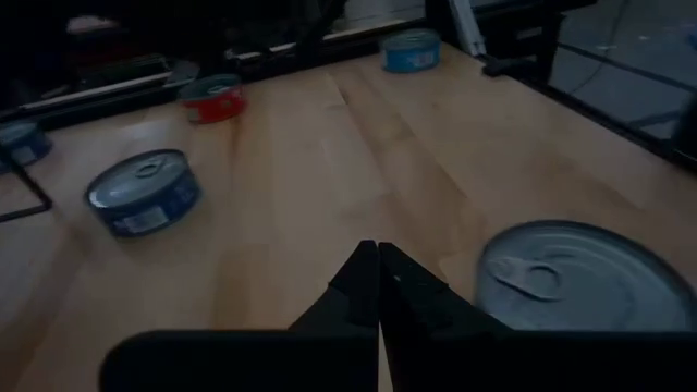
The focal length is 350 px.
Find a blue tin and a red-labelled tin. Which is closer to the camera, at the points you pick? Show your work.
Blue tin: at (144, 194), depth ≈ 27.6 cm
Red-labelled tin: at (211, 96), depth ≈ 43.4 cm
Comparison: 27.6 < 43.4
Closer: blue tin
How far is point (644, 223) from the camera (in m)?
0.218
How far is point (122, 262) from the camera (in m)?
0.264
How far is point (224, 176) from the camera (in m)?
0.340
